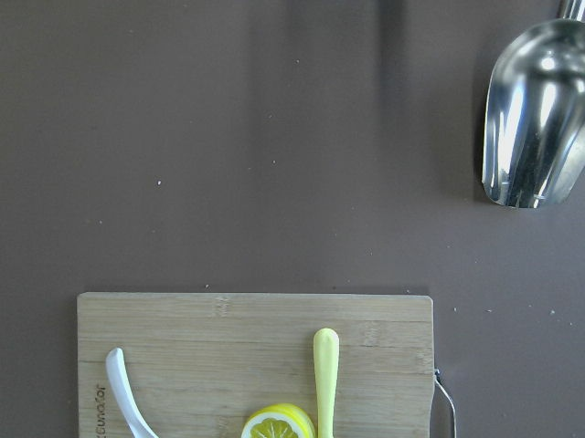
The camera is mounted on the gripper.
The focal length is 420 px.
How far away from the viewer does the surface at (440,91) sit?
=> The surface at (440,91) has a depth from the camera of 37.7 centimetres.
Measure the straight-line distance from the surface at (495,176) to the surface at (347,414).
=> The surface at (495,176) and the surface at (347,414) sit about 24.2 centimetres from each other.
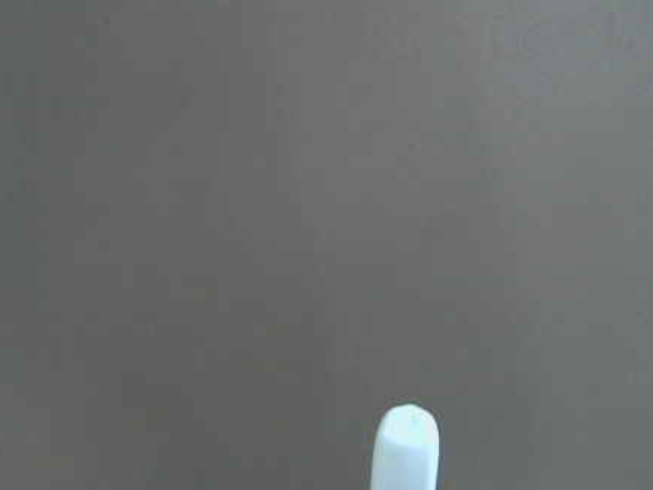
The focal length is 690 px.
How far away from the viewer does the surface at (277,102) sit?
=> The surface at (277,102) has a depth from the camera of 28.6 centimetres.
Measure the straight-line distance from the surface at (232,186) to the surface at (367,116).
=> The surface at (232,186) and the surface at (367,116) sit about 6.1 centimetres from each other.
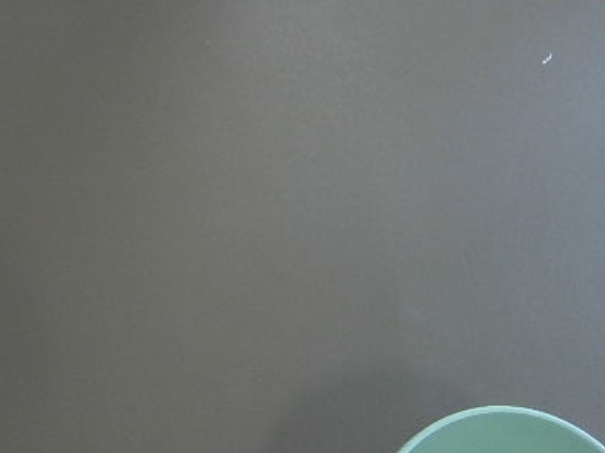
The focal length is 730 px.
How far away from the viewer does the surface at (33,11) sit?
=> The surface at (33,11) has a depth from the camera of 38.3 centimetres.
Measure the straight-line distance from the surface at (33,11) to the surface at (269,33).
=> The surface at (33,11) and the surface at (269,33) sit about 12.8 centimetres from each other.
